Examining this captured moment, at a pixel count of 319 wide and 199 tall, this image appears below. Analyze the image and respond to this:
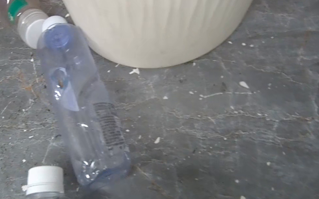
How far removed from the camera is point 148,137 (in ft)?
0.731

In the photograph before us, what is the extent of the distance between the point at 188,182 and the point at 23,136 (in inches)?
7.15

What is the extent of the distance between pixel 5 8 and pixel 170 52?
208 millimetres

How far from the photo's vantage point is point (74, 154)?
0.552 feet

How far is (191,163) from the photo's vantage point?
213 millimetres

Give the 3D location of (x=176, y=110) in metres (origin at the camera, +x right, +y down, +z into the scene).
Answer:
(0.014, 0.012, 0.236)

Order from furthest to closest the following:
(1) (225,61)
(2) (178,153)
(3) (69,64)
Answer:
(1) (225,61)
(2) (178,153)
(3) (69,64)

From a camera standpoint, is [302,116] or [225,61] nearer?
[302,116]

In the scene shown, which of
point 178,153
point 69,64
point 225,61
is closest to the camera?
point 69,64

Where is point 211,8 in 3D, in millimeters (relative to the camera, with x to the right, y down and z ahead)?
(38, -67, 198)

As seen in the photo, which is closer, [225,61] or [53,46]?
[53,46]

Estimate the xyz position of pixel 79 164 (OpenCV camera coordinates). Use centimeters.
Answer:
(-6.4, 4.9, 16.4)

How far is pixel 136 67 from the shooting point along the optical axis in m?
0.259

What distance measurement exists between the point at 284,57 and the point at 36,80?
27.4 cm

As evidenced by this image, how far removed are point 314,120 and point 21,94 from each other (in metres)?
0.303

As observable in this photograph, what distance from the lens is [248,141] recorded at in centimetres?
22.4

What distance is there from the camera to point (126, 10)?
0.179 m

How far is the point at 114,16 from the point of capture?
187 millimetres

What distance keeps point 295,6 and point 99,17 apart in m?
0.219

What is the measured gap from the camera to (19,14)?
23.6 cm

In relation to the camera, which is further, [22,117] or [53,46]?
[22,117]

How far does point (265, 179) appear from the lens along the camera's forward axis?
0.210m

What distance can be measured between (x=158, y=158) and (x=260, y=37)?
0.544 ft
